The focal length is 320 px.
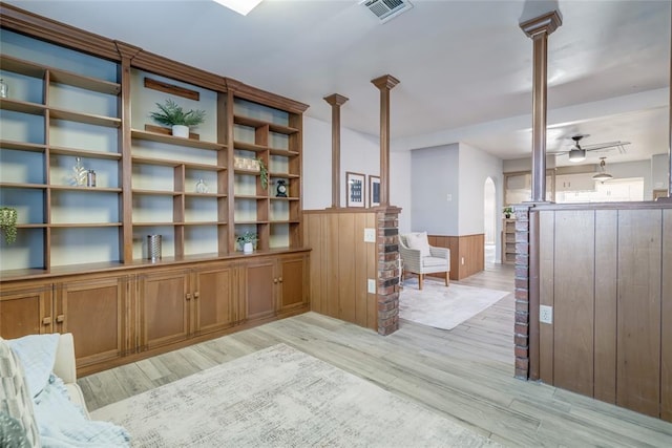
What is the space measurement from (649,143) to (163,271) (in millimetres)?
8546

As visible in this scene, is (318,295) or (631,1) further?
(318,295)

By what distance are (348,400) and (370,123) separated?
409 cm

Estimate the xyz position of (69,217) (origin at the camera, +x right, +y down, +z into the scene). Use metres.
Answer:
(-2.21, -0.05, 2.64)

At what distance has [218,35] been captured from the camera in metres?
2.53

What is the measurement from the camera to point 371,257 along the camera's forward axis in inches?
132

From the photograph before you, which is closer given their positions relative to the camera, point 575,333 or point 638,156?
point 575,333

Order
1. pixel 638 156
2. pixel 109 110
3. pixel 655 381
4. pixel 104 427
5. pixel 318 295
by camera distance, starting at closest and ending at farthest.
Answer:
1. pixel 104 427
2. pixel 655 381
3. pixel 109 110
4. pixel 318 295
5. pixel 638 156

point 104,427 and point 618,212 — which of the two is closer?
point 104,427

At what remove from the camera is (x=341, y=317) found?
3684mm

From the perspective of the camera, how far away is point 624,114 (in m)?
4.25

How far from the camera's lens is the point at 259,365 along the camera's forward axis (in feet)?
8.33

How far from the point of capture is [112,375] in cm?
241

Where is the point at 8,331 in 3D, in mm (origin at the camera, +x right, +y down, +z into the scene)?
(-2171, 711, 2105)

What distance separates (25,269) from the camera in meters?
2.40

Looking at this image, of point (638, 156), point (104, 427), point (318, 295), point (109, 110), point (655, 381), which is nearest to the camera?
point (104, 427)

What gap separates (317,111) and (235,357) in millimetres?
3235

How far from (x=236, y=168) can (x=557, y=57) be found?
3.30 meters

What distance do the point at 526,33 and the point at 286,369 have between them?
3.17 m

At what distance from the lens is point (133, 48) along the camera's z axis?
265cm

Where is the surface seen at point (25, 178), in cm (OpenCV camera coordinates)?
(-238, -35, 243)

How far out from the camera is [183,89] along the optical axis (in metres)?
3.26

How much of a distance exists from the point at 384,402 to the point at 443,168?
499 cm
